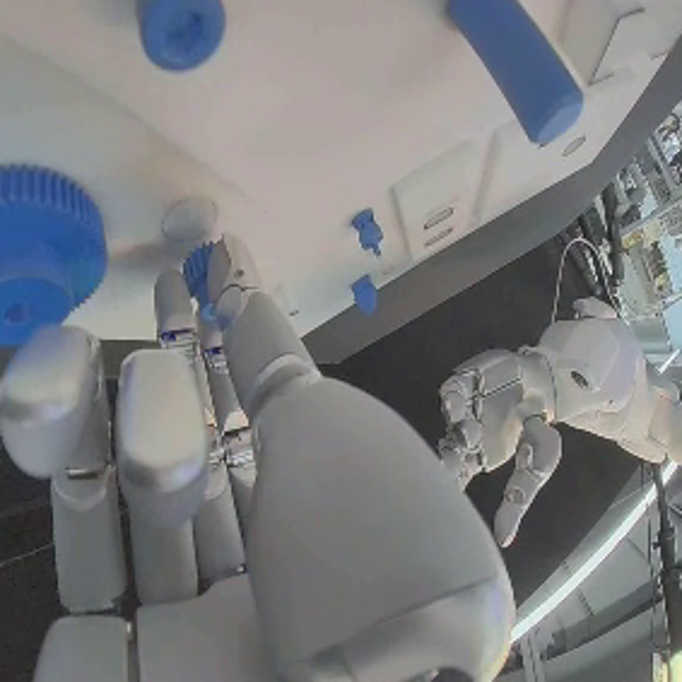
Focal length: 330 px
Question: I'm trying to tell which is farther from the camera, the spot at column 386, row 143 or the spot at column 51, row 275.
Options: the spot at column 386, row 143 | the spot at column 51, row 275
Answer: the spot at column 386, row 143

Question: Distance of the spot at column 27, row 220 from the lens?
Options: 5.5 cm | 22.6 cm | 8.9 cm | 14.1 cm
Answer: 5.5 cm

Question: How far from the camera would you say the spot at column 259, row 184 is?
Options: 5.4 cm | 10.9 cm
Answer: 10.9 cm

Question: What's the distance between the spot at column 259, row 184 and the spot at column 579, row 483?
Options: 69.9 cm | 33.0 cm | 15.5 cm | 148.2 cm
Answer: 148.2 cm

